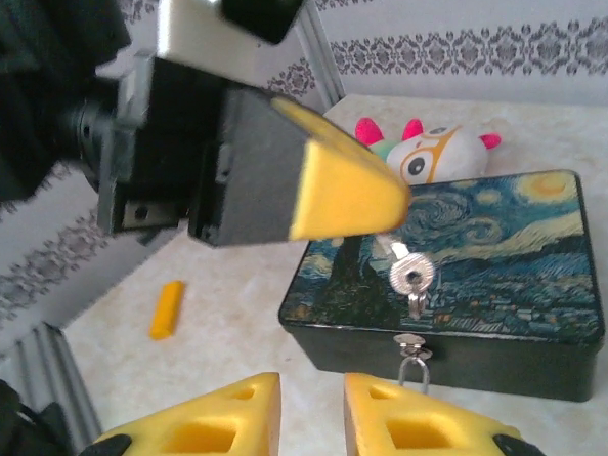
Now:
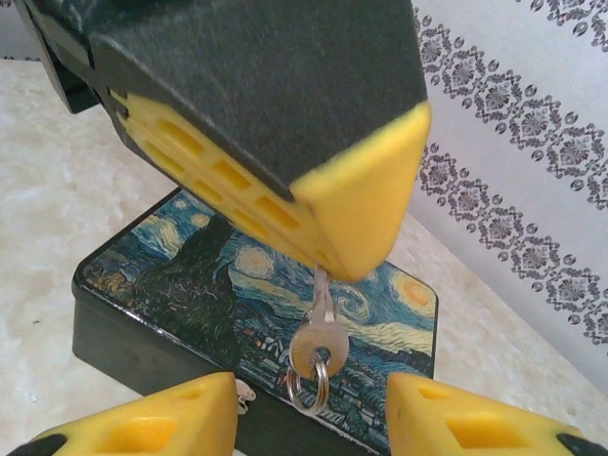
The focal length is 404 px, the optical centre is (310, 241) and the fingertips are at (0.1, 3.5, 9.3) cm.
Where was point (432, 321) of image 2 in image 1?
[576, 200]
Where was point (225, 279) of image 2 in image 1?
[369, 270]
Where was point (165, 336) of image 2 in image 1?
[344, 329]
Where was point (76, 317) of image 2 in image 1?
[298, 344]
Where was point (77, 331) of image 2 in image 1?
[305, 353]
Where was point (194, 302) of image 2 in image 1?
[355, 297]
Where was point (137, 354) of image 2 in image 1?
[344, 349]
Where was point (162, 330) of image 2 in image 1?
[341, 326]
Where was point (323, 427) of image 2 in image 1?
[484, 339]
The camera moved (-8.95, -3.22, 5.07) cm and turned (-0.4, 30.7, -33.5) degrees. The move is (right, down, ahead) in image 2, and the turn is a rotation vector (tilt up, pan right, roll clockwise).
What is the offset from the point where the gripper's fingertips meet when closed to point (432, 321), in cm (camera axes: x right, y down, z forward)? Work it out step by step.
Match in image 1: (576, 200)
Lens distortion: small
Corrected for the turn = (576, 200) rotated by (0.4, -30.7, 33.5) degrees = (322, 276)
Parallax in x = 322 - 432 = -110 px
Pixels from centre = 322 - 310 = 12 px
Depth = (focal length × move right - pixels from centre × move ahead) / parallax = (404 × (-8.95) - 12 × 5.07) / (-110) = (-3615.8 - 60.84) / (-110) = -3676.64 / (-110) = 33.4 cm
Right of the camera = (x - centre x) × depth / focal length = (432 - 310) × 33.4 / 404 = 10.1 cm
Down from the camera = (y - centre y) × depth / focal length = (321 - 241) × 33.4 / 404 = 6.6 cm
From the fingertips = (right, down, depth) - fingertips = (10.1, 6.6, 33.4) - (0.1, 3.5, 9.3) = (10.0, 3.1, 24.1) cm
Is that point where the fingertips would close? no
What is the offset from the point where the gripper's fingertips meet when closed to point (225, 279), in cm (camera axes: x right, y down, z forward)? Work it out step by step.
Match in image 1: (369, 270)
Lens distortion: small
Corrected for the turn = (369, 270) rotated by (0.4, -30.7, 33.5) degrees = (129, 233)
Parallax in x = 129 - 225 = -96 px
Pixels from centre = 129 - 310 = -181 px
Depth = (focal length × move right - pixels from centre × move ahead) / parallax = (404 × (-8.95) - (-181) × 5.07) / (-96) = (-3615.8 - (-917.67)) / (-96) = -2698.13 / (-96) = 28.1 cm
Right of the camera = (x - centre x) × depth / focal length = (225 - 310) × 28.1 / 404 = -5.9 cm
Down from the camera = (y - centre y) × depth / focal length = (279 - 241) × 28.1 / 404 = 2.6 cm
From the fingertips = (right, down, depth) - fingertips = (-5.9, 2.6, 28.1) - (0.1, 3.5, 9.3) = (-6.0, -0.9, 18.8) cm
Is that point where the fingertips would close? no
